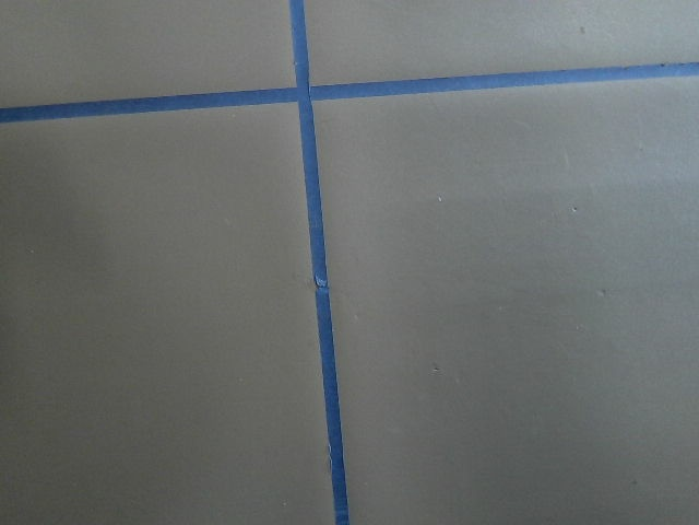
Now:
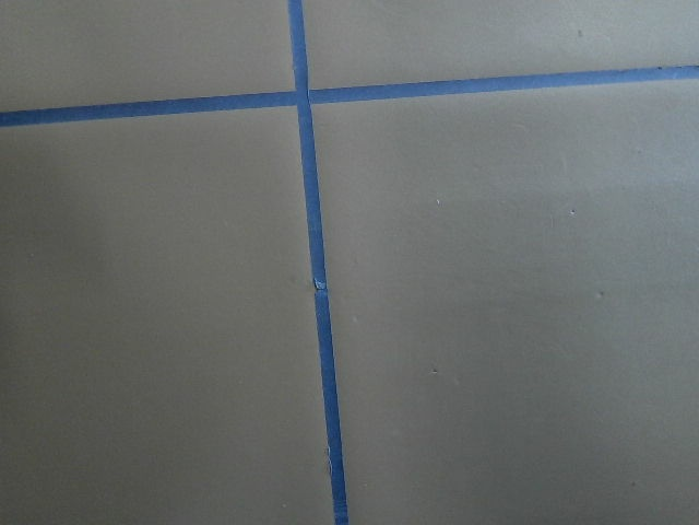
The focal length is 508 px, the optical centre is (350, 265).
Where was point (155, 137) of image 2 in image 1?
[156, 133]
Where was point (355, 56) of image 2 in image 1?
[356, 52]
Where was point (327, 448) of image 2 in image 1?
[327, 446]
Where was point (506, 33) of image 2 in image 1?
[508, 29]
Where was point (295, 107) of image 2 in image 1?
[296, 104]
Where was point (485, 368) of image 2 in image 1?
[486, 365]
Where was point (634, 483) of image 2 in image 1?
[635, 482]
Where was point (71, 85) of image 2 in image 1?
[71, 82]
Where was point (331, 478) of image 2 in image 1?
[332, 476]
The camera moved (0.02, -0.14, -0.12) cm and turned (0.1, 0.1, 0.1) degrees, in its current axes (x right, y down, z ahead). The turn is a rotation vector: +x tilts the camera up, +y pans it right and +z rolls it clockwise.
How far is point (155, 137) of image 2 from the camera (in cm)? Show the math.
Same point in image 1: (156, 133)
Lens distortion: small
Corrected for the turn = (156, 133) rotated by (-0.1, -0.1, -0.1) degrees = (155, 134)
Parallax in y = 134 − 137 = -3 px, too small to triangulate
Depth ≈ 35.5 cm
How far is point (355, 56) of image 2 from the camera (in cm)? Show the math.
Same point in image 1: (356, 52)
Lens distortion: small
Corrected for the turn = (356, 52) rotated by (-0.1, -0.1, -0.1) degrees = (355, 53)
Parallax in y = 53 − 56 = -3 px, too small to triangulate
Depth ≈ 36.3 cm
